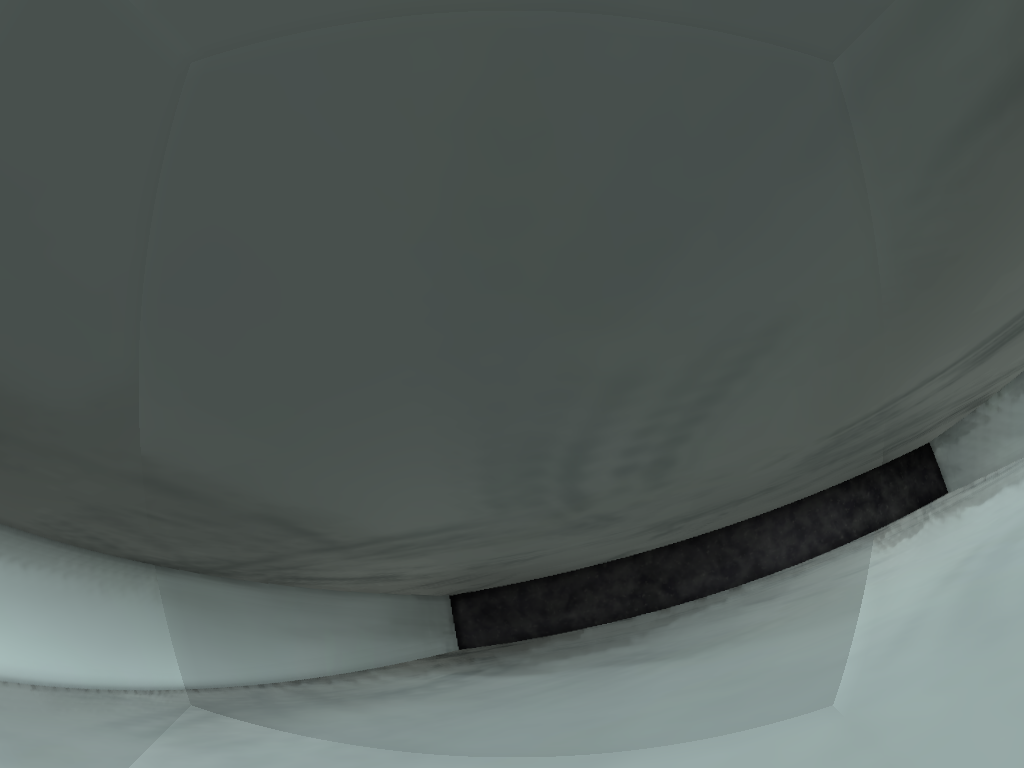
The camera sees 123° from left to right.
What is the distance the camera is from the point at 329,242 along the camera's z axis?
11.4 cm

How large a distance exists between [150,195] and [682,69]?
12.7 centimetres

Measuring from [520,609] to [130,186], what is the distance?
1.271 meters

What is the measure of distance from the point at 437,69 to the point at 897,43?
0.121m

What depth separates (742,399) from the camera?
277 mm

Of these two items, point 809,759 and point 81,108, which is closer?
point 81,108

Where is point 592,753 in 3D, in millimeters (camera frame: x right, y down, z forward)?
(33, 150, 151)

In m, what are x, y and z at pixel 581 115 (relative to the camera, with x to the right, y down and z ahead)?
(0.016, -0.060, 0.095)

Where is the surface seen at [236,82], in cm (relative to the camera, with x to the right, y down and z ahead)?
(-5.4, -5.9, 6.9)

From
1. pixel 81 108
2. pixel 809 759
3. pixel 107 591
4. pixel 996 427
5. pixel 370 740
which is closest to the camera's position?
pixel 81 108

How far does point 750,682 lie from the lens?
0.186m

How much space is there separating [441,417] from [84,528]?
0.379 metres

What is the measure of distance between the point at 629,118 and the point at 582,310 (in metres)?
0.076

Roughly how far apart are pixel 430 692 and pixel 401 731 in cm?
19.1

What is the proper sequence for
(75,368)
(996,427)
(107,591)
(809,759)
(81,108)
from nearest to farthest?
1. (81,108)
2. (809,759)
3. (75,368)
4. (107,591)
5. (996,427)

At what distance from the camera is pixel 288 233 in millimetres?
108

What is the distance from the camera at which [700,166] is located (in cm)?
11.2

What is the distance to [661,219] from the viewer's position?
12.9 centimetres

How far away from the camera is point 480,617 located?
3.899 ft

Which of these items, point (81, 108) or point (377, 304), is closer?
point (81, 108)

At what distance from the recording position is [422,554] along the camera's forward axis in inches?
21.32

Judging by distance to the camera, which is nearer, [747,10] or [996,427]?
[747,10]

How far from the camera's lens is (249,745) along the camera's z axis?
0.625 feet
